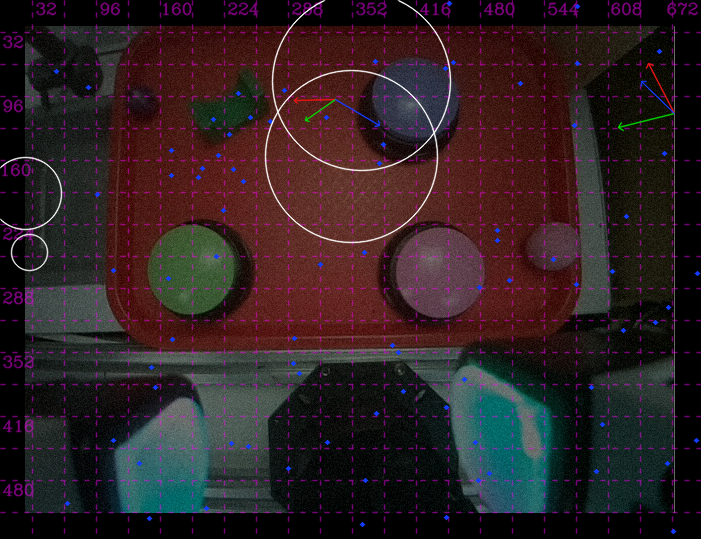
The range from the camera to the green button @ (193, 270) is 10 inches.
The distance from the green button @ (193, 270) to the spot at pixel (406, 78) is 9 inches.
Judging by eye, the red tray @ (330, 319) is 11 inches from the camera.
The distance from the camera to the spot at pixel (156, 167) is 11 inches.
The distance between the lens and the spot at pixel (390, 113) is 10 inches.
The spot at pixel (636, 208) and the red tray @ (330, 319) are 12 inches apart.
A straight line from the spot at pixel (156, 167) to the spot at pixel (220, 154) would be 2 inches long.
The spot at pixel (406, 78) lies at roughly 10 inches from the camera.
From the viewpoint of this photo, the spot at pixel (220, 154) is 12 inches away.
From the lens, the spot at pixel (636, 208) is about 11 inches away.
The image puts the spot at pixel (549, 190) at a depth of 12 inches.
